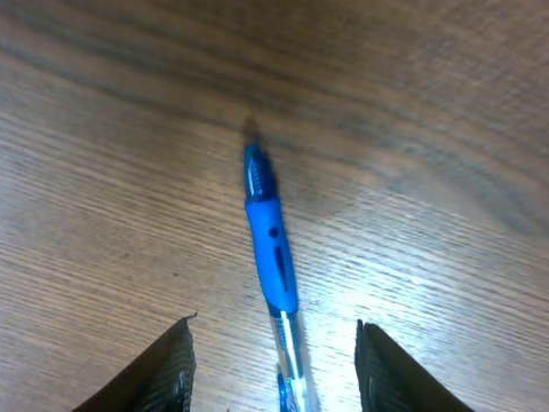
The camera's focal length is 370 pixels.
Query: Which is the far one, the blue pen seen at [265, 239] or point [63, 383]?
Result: point [63, 383]
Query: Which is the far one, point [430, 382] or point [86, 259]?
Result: point [86, 259]
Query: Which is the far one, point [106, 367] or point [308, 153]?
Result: point [106, 367]
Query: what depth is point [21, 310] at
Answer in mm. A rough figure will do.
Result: 141 mm
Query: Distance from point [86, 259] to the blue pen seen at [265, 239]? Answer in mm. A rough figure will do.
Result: 67 mm
